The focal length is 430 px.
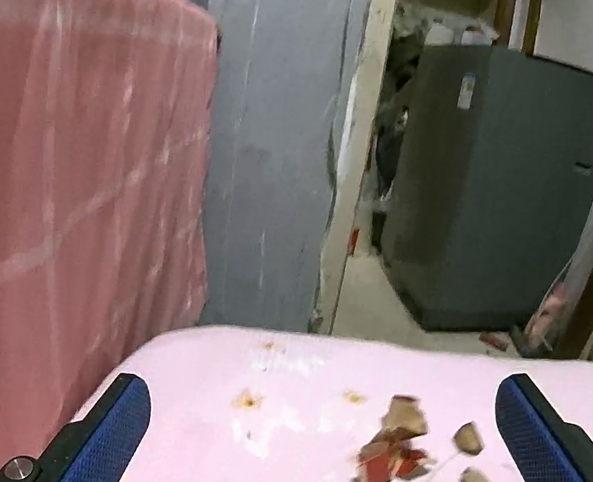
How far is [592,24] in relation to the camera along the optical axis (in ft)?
3.544

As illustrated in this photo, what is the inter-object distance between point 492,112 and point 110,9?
98.3 centimetres

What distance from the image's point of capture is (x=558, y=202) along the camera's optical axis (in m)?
1.064

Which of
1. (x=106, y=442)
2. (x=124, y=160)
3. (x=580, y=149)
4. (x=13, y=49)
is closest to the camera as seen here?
(x=106, y=442)

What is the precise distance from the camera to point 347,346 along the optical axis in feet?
0.993

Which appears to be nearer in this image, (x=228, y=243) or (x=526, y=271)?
(x=228, y=243)

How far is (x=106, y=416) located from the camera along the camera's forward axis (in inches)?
3.34

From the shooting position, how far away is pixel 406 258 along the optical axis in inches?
54.11

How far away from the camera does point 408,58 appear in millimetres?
1420

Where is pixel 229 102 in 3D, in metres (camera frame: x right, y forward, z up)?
(-0.100, 0.600, 0.204)

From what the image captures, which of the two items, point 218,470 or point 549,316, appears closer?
point 218,470

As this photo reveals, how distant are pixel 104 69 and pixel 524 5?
1972mm

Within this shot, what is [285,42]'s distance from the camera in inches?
22.43

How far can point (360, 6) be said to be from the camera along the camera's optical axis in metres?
0.553

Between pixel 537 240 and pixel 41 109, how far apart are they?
1257mm

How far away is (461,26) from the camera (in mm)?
1696

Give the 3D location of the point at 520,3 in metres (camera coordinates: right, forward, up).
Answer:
(1.003, 1.519, 1.101)

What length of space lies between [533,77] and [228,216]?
33.67 inches

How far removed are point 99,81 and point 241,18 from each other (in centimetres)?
41.4

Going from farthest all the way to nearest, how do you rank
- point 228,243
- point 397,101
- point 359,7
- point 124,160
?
point 397,101, point 228,243, point 359,7, point 124,160

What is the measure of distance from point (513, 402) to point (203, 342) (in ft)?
0.746

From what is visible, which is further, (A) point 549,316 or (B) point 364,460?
(A) point 549,316

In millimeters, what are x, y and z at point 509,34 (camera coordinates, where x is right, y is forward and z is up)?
(954, 1598, 956)
